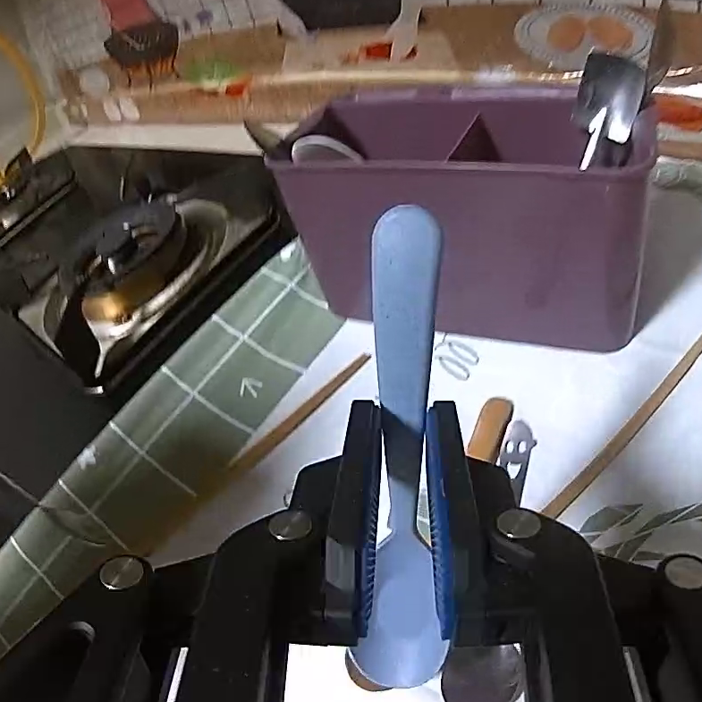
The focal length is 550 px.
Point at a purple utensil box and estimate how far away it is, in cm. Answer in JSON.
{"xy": [542, 261], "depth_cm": 24.3}
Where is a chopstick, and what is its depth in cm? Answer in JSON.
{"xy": [666, 386], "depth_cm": 24.2}
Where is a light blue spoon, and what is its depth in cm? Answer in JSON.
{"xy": [403, 648], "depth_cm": 10.8}
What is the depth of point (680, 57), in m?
0.337
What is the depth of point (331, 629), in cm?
6.6
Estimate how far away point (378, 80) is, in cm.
50.0
